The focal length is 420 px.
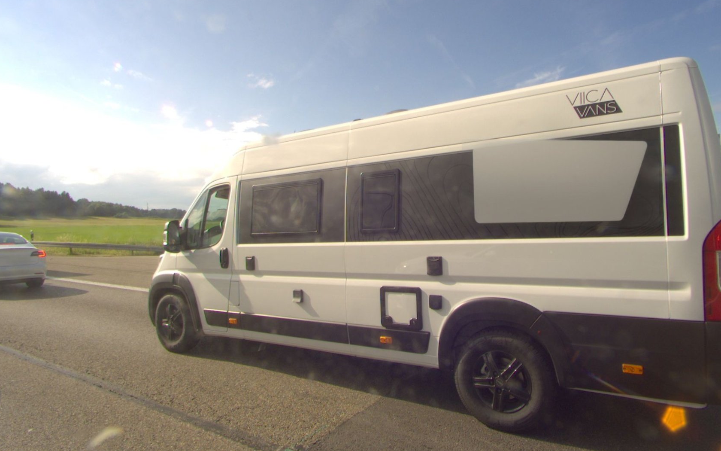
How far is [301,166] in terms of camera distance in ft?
13.7

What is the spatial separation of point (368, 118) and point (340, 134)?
1.05 feet

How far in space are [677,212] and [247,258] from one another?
372cm

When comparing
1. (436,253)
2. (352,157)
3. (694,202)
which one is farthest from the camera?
(352,157)

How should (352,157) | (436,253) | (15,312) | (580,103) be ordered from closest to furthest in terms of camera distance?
(580,103), (436,253), (352,157), (15,312)

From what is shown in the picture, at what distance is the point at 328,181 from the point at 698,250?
289 centimetres

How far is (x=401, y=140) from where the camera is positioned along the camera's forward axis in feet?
11.8

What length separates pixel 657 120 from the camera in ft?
8.46

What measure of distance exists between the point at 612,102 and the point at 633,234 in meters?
0.84

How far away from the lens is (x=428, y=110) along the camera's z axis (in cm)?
351

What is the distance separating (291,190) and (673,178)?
3.11 metres

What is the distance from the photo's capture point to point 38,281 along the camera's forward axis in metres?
11.3

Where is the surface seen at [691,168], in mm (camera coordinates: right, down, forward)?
(1988, -329, 2476)

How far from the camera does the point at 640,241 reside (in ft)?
8.44

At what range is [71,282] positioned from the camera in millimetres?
12009

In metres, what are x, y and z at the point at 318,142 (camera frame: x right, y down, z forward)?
(-0.41, -0.77, 4.10)

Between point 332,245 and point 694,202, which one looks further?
point 332,245

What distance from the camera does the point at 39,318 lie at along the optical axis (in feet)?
23.9

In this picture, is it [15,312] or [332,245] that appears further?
[15,312]

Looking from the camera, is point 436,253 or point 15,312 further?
point 15,312

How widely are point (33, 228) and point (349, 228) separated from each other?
31.6 m

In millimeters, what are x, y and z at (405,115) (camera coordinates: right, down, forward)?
(382, -901, 3596)

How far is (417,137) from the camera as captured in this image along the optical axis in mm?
3523
